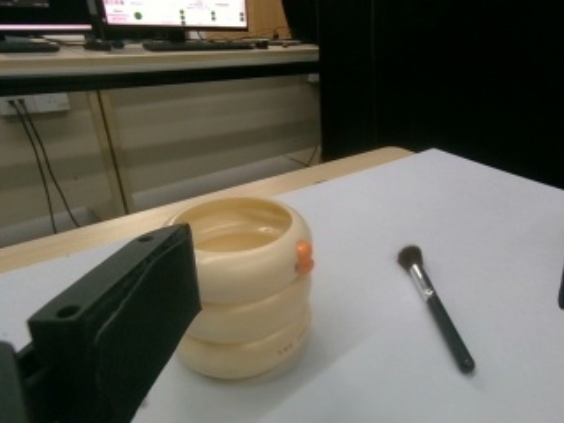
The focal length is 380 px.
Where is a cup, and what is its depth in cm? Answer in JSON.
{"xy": [238, 282], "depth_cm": 22.1}
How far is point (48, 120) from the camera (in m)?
1.195
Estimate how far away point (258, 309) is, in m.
0.235
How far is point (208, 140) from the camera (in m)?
1.620
